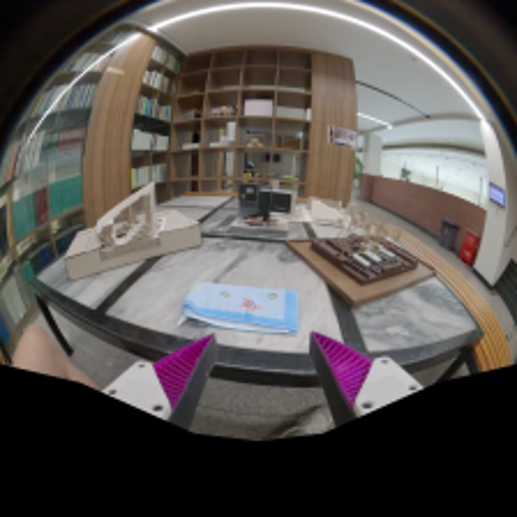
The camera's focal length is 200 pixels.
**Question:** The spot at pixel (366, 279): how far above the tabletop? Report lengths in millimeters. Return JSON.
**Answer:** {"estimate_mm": 21}

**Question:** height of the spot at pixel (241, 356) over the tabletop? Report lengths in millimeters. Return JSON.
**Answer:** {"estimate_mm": 0}

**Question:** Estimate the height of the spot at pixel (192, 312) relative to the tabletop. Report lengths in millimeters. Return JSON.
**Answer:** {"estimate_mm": 20}

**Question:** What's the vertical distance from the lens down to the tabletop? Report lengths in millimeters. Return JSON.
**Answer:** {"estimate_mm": 300}

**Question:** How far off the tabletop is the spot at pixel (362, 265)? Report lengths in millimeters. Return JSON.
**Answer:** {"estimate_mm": 34}

